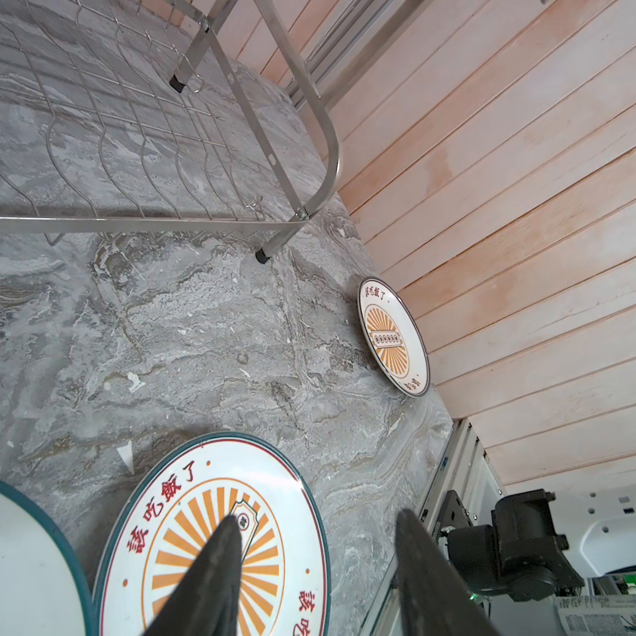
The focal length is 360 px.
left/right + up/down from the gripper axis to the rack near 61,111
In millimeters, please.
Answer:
Move 216 mm left and 103 mm up.
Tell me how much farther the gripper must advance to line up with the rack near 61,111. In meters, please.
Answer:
The rack near 61,111: 0.28 m.
